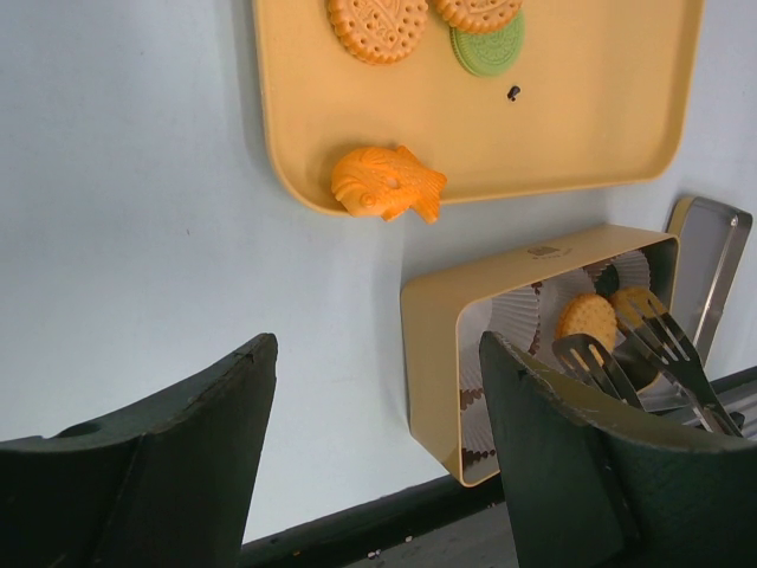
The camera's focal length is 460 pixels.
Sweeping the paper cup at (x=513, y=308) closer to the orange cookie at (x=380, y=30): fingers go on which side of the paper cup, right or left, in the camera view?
Right
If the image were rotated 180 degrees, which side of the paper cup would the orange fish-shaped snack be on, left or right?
Right
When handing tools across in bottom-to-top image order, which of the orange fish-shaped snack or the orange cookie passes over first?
The orange fish-shaped snack
